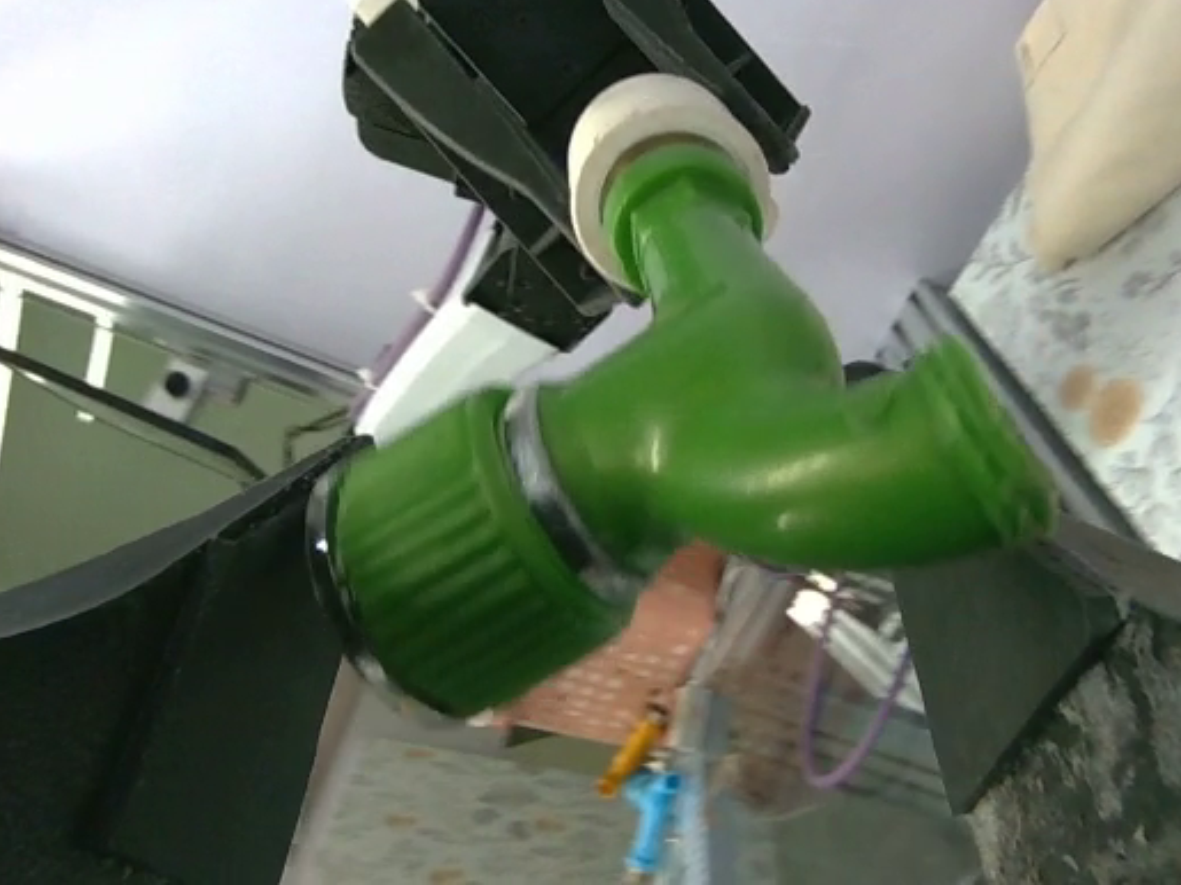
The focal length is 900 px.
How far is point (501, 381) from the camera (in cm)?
45.9
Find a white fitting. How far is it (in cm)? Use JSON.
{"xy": [645, 106], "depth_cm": 16.0}
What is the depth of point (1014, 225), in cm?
65.2
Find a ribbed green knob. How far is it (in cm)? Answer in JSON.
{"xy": [471, 608], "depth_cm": 9.4}
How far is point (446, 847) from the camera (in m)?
2.15
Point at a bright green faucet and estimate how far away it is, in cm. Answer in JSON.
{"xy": [491, 539], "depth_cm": 9.4}
